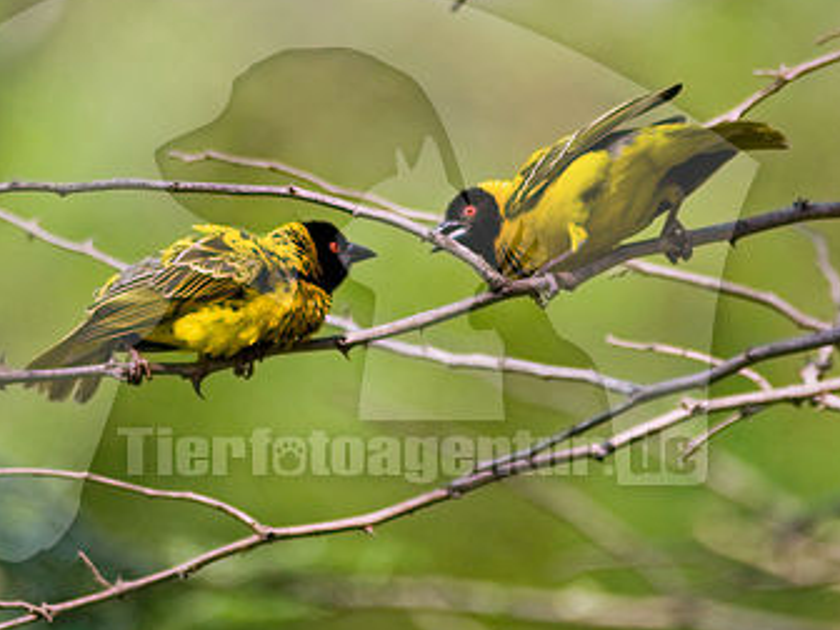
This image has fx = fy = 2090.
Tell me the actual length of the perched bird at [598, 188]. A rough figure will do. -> around 13 cm
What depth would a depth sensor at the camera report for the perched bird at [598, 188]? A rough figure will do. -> around 82 cm
